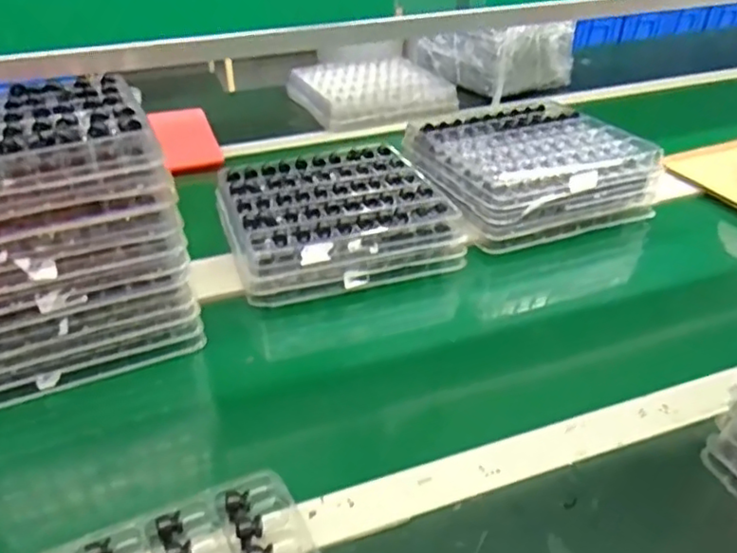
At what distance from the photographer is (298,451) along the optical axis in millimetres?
827

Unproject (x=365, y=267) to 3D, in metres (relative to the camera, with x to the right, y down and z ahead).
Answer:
(-0.003, -0.011, 0.726)

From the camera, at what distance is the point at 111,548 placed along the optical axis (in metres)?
0.430

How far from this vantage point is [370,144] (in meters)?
0.944

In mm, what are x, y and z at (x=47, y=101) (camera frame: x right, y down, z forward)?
(-323, -177, 635)

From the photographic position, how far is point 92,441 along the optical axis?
0.647 meters

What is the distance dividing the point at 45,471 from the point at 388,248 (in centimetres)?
43.6

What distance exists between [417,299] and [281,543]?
0.398 meters

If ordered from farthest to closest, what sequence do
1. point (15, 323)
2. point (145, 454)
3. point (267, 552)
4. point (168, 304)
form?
point (145, 454)
point (168, 304)
point (15, 323)
point (267, 552)

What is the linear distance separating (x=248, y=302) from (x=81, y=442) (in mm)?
223

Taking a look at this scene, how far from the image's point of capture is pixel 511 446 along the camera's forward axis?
54.1 centimetres

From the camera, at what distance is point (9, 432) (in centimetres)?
60.0

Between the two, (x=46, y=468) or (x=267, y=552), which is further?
(x=46, y=468)

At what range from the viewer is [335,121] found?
3.653 feet

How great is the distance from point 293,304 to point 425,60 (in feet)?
2.657

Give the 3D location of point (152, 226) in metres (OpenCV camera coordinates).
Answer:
(-0.196, -0.045, 0.571)

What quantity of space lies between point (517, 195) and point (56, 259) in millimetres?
509

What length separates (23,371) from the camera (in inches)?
22.74

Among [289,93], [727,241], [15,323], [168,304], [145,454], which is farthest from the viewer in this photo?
[289,93]

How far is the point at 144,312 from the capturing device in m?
0.609

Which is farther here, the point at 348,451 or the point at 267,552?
the point at 348,451

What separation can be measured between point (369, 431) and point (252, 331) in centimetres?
23.9
